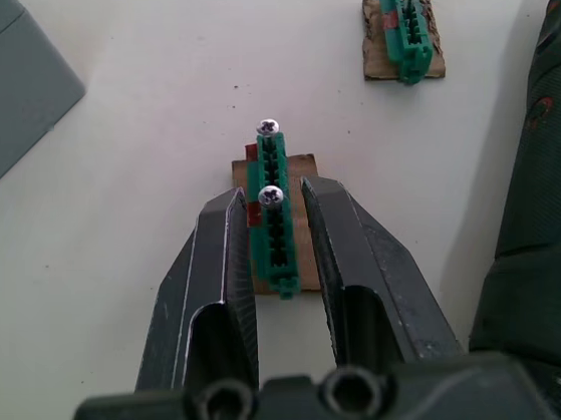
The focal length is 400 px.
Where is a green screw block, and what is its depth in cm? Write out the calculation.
Pixel: (408, 41)
Opposite edges: (384, 28), (425, 19)
Size in the image = √((425 - 384)² + (28 - 19)²) = 42 px
True size ≈ 1.4 cm
Distance = focal length · true size / size in the image = 400 · 1.4 / 42 = 13.3 cm
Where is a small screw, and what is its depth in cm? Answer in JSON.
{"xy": [270, 196], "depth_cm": 10.5}
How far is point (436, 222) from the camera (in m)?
0.12
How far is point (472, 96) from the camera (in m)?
0.13
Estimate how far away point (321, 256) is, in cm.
7.4
